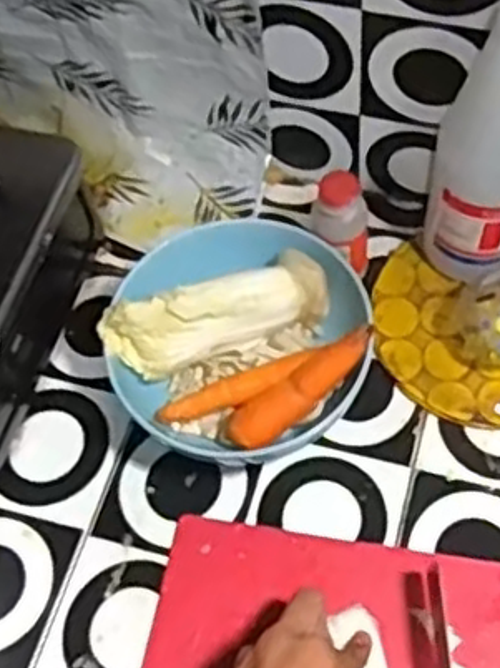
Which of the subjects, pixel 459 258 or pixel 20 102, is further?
pixel 20 102

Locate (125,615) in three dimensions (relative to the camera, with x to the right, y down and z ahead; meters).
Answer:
(-0.078, 0.178, 0.622)

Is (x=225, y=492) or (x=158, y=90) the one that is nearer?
(x=225, y=492)

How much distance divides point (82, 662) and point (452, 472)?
26.3cm

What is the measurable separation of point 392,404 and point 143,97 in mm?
297

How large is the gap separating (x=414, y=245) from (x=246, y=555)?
0.262m

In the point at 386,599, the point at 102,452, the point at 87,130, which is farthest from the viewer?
the point at 87,130

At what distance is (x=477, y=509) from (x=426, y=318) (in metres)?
0.141

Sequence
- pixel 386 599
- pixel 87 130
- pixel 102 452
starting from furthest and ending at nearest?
1. pixel 87 130
2. pixel 102 452
3. pixel 386 599

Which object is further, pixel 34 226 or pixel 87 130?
pixel 87 130

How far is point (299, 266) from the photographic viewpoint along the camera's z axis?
634 millimetres

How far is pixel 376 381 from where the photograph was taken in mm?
673

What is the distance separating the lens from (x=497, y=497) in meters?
0.625

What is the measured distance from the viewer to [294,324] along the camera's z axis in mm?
664

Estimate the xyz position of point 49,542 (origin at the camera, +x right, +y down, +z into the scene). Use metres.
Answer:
(-0.130, 0.135, 0.640)

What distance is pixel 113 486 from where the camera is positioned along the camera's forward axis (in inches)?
25.85

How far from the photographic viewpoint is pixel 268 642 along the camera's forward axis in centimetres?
52.5

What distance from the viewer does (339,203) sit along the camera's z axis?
0.629 m

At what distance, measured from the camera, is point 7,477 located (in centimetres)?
65.7

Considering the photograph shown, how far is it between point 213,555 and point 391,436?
14.3 centimetres

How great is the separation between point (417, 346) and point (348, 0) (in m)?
0.241

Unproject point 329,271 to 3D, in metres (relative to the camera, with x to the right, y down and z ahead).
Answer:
(0.055, -0.043, 0.657)

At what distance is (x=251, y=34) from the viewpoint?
62.8 centimetres
